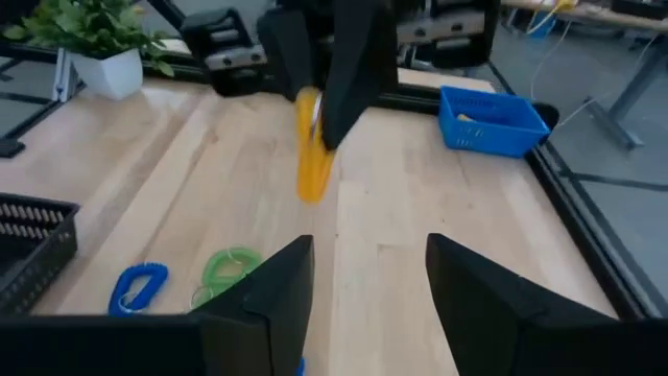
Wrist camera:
gripper advance to level with the orange-yellow keychain at (x=316, y=157): 2.2 inches
tip-to-blue keychain at (x=151, y=287) offset: left by 7.0 inches, then down by 5.3 inches, then forward by 6.2 inches
the orange-yellow keychain at (x=316, y=157) sideways distance from gripper: left by 0.8 inches
Cam-frame fingertip up/down to face the orange-yellow keychain at (x=316, y=157): up
